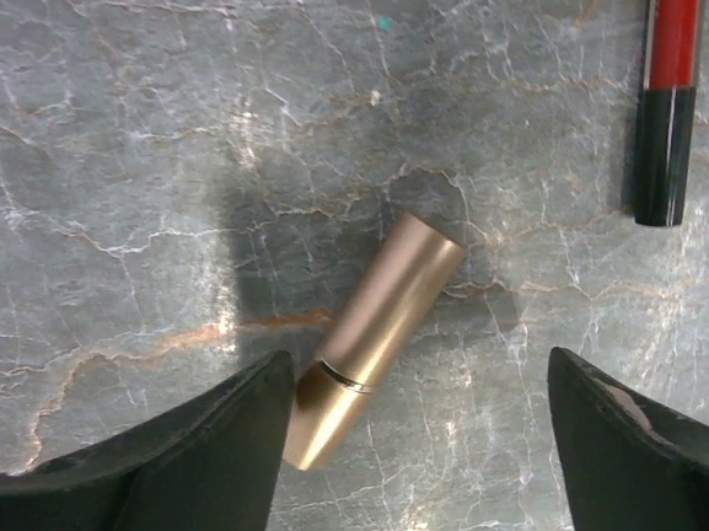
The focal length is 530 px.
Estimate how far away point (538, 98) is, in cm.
14.9
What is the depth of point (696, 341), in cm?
18.1
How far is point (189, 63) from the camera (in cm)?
13.3
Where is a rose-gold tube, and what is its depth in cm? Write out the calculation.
Location: (418, 258)
Endpoints: (289, 461), (435, 230)
Size in pixels = √((435 - 289)² + (461 - 230)²) = 273 px
Physical size ≈ 7.9 cm
Distance = focal length · physical size / size in pixels = 530 · 7.9 / 273 = 15.3 cm
